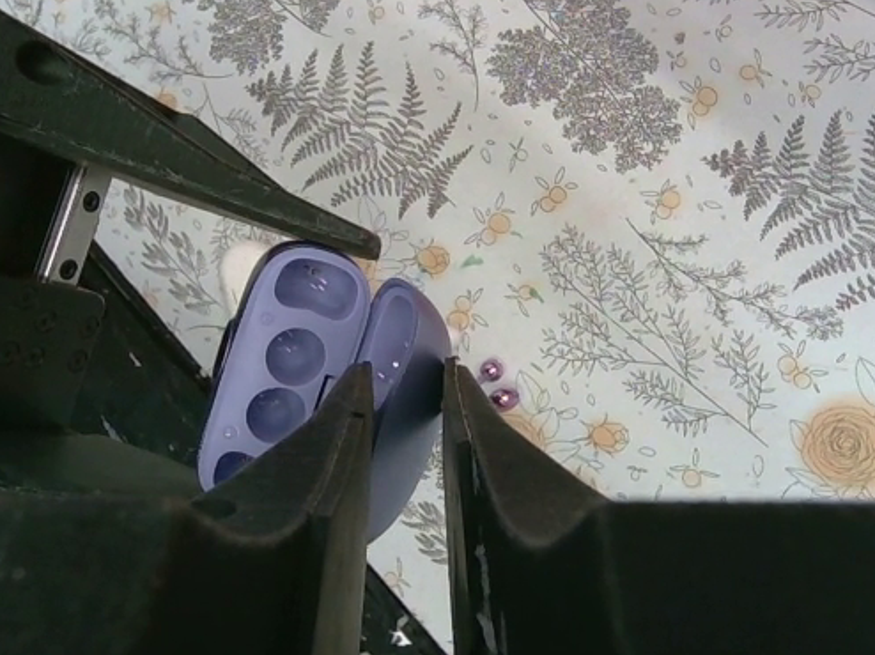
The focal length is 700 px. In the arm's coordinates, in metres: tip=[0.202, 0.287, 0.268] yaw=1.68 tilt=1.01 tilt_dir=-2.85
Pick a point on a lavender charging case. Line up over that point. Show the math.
Lavender charging case: pixel (307, 321)
Going straight down, the gripper lands at: (411, 378)
Offset right in the picture ≈ -0.023 m
Offset up in the picture ≈ 0.013 m
Picture right, in the arm's axes = (cos(yaw), sin(yaw)) = (cos(1.68), sin(1.68)) = (-0.109, 0.994)
Picture up, in the arm's axes = (-sin(yaw), cos(yaw)) = (-0.994, -0.109)
Move = offset right × picture right + offset up × picture up = -0.023 × (-0.109, 0.994) + 0.013 × (-0.994, -0.109) = (-0.010, -0.024) m
Target = tip + move = (0.202, 0.287) + (-0.010, -0.024) = (0.192, 0.263) m
Distance to move = √((-0.010)² + (-0.024)²) = 0.026 m
Lined up before moving (within 0.02 m)? 0.026 ≥ 0.02, so no
